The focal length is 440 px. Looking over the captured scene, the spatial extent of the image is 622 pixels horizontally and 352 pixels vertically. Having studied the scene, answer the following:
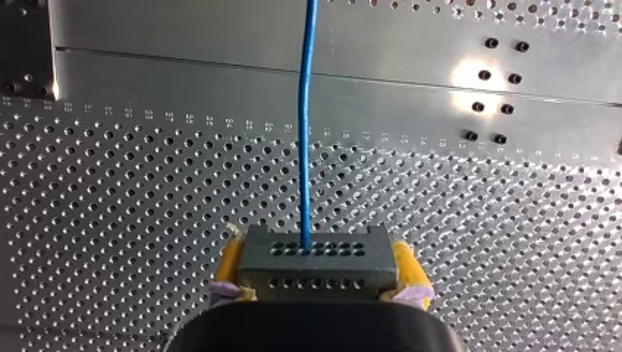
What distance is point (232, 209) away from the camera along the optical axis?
47.5 centimetres

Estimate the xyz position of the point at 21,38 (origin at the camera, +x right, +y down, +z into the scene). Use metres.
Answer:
(-0.274, -0.140, 0.415)

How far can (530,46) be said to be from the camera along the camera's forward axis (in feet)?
1.39

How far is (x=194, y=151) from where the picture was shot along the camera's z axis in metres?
0.45

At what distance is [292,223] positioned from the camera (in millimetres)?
480

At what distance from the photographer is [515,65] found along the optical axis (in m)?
0.43

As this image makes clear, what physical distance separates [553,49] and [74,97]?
469 mm

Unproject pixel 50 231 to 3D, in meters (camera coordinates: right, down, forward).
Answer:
(-0.284, 0.046, 0.480)

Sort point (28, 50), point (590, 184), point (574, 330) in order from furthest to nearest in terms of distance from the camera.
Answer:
point (574, 330)
point (590, 184)
point (28, 50)

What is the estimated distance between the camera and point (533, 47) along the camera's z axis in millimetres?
425

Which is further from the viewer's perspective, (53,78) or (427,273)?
(427,273)

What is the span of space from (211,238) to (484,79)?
0.33 meters

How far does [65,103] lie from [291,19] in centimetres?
23.7

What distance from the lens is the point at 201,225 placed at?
18.90 inches

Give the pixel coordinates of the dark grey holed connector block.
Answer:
[316, 257]

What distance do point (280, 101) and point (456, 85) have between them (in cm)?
17.4

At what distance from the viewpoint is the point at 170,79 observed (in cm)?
43.2

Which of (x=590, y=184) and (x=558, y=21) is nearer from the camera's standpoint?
(x=558, y=21)
